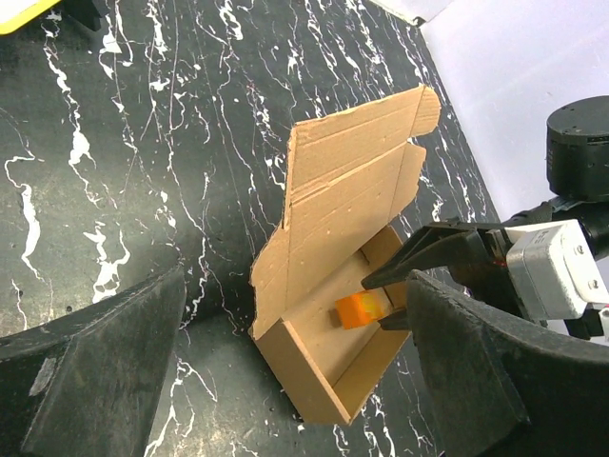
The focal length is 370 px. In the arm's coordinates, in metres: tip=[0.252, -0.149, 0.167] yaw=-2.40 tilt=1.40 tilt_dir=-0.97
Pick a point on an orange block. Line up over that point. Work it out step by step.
Orange block: pixel (358, 309)
Spot straight below the gripper: (153, 338)
Error right in the image ~ 0.167 m
Error up in the image ~ 0.042 m
Image right, in the arm's axes = (cos(yaw), sin(yaw)) = (cos(-2.40), sin(-2.40)) = (-0.737, -0.675)
Image up, in the arm's axes = (-sin(yaw), cos(yaw)) = (0.675, -0.737)
Move = error right * image right + error up * image up = 0.167 * (-0.737, -0.675) + 0.042 * (0.675, -0.737) = (-0.095, -0.144) m
New position = tip + move = (0.252, -0.149) + (-0.095, -0.144) = (0.157, -0.293) m
Length of the move = sqrt((-0.095)**2 + (-0.144)**2) = 0.173 m
Already lined up (within 0.02 m)? 0.173 >= 0.02, so no
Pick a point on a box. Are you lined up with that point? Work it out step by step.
Box: pixel (354, 164)
Spot straight below the gripper: (153, 338)
Error right in the image ~ 0.079 m
Error up in the image ~ 0.114 m
Image right, in the arm's axes = (cos(yaw), sin(yaw)) = (cos(-2.40), sin(-2.40)) = (-0.737, -0.675)
Image up, in the arm's axes = (-sin(yaw), cos(yaw)) = (0.675, -0.737)
Move = error right * image right + error up * image up = 0.079 * (-0.737, -0.675) + 0.114 * (0.675, -0.737) = (0.019, -0.137) m
New position = tip + move = (0.252, -0.149) + (0.019, -0.137) = (0.271, -0.286) m
Length of the move = sqrt(0.019**2 + (-0.137)**2) = 0.138 m
Lined up (within 0.02 m)? 0.138 >= 0.02, so no
